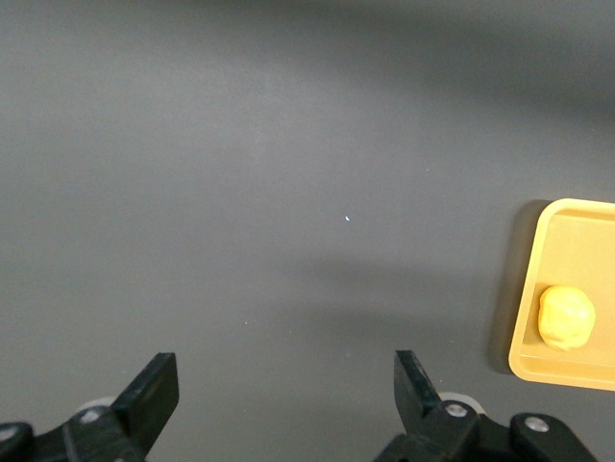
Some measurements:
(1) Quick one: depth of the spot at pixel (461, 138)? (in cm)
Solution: ~50.5 cm
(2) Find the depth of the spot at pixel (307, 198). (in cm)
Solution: ~52.3 cm
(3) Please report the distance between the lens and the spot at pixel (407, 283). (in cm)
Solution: ~53.9 cm
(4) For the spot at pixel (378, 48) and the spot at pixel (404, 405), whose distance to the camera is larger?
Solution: the spot at pixel (378, 48)
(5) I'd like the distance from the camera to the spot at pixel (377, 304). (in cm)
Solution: ~54.5 cm
